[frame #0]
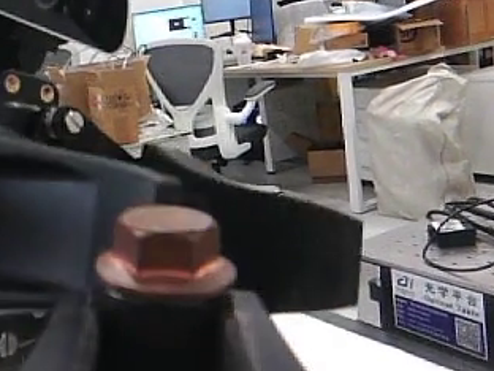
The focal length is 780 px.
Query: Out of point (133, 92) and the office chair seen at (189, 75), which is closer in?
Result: The closer one is point (133, 92).
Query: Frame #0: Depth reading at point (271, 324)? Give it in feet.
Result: I'd say 0.3 ft.
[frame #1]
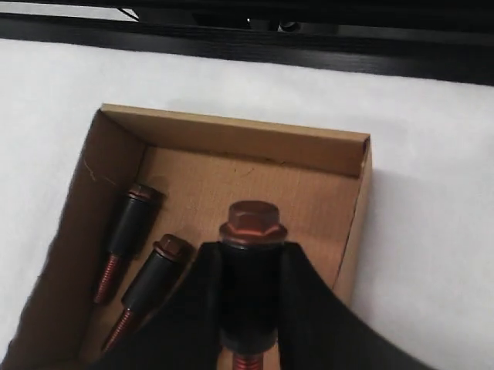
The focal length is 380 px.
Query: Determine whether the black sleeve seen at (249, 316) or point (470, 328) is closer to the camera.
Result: The black sleeve seen at (249, 316), it seems.
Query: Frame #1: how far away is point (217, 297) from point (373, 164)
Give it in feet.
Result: ~0.5 ft
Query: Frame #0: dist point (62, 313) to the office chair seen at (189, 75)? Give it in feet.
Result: The distance is about 10.7 ft.
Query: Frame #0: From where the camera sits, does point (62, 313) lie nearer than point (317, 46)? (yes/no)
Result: yes
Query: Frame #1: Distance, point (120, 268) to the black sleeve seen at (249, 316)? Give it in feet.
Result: About 0.5 ft.
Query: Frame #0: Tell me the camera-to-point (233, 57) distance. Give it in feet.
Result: Its depth is about 12.6 ft.
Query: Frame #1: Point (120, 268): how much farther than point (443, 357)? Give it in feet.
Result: Point (120, 268) sits 0.2 ft further back.
